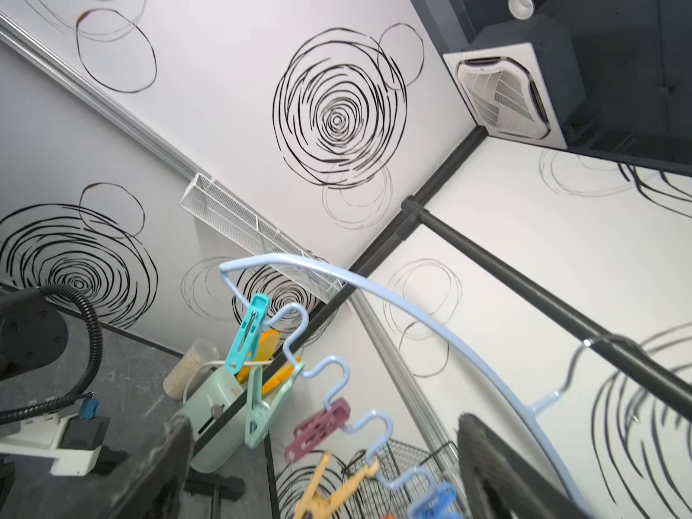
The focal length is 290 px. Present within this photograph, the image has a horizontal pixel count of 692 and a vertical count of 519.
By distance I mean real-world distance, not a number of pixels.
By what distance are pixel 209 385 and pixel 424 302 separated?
486 mm

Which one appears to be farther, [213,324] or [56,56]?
[213,324]

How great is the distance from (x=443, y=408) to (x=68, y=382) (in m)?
0.690

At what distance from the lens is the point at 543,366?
48.6 cm

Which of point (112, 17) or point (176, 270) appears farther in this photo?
point (176, 270)

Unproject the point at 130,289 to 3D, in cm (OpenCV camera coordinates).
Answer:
(-52.7, 7.0, 67.1)

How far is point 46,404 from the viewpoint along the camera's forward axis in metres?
0.267

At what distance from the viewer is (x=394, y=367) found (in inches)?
24.45

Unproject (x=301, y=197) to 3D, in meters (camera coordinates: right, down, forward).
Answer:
(-0.114, -0.146, 0.722)

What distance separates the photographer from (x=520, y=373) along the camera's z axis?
50.1cm

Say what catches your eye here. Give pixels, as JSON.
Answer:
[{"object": "pale blue hanger", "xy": [412, 305]}]

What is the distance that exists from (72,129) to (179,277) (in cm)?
34.6

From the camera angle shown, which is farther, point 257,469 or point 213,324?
point 213,324

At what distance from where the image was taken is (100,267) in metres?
0.626

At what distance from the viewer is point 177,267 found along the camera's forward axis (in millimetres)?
690

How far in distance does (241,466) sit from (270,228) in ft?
1.689

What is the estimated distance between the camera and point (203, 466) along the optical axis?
0.540 meters

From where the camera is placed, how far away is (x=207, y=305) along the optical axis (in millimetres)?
762
